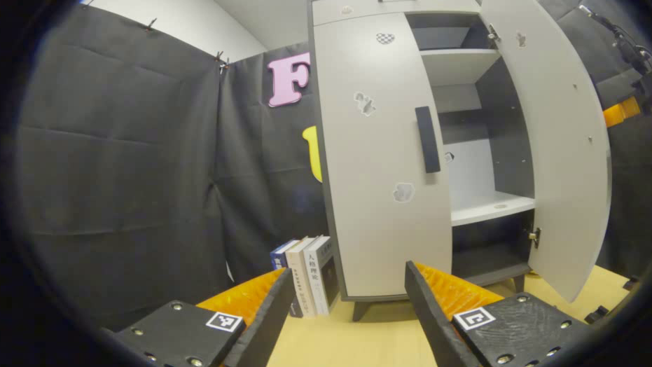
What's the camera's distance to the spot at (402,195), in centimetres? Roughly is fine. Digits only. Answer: 45
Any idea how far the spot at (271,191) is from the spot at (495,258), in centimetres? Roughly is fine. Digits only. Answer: 103
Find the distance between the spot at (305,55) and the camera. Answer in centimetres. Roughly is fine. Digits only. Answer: 111
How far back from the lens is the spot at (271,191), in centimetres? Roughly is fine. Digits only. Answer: 114
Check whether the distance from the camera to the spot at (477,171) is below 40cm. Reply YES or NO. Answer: NO
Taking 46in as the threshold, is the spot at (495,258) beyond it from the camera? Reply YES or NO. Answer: NO
